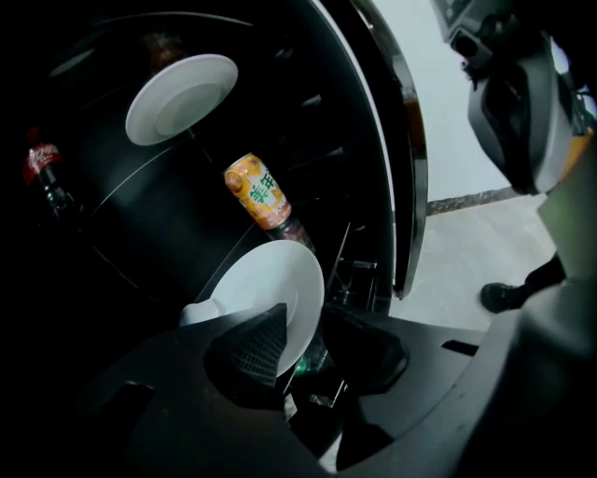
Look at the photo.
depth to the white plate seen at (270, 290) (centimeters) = 14
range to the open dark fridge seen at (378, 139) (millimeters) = 138
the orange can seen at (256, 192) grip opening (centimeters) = 6
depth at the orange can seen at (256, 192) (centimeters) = 19
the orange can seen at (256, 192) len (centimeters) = 12
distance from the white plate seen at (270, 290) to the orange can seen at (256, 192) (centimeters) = 13
